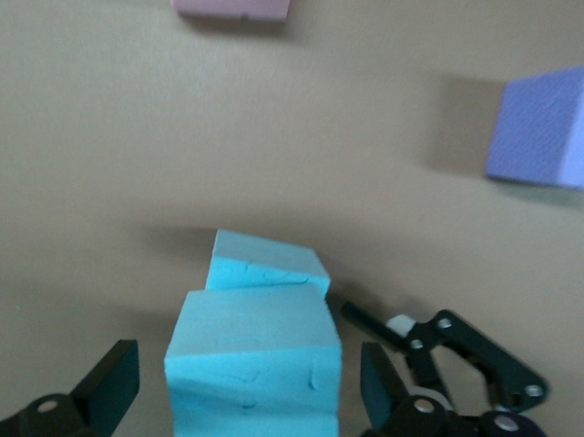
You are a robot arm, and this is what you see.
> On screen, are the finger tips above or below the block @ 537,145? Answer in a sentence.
In the picture, the finger tips are below the block @ 537,145.
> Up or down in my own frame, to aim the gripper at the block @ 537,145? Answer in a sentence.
To aim directly at the block @ 537,145, the end effector must shift, in its own frame, up.
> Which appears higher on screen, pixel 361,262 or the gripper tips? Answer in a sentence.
Pixel 361,262 is higher in the photo.
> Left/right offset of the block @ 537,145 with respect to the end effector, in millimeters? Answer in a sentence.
To be in line with the block @ 537,145, the fingertips should slide 151 mm right.
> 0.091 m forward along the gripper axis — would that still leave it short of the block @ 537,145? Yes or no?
no
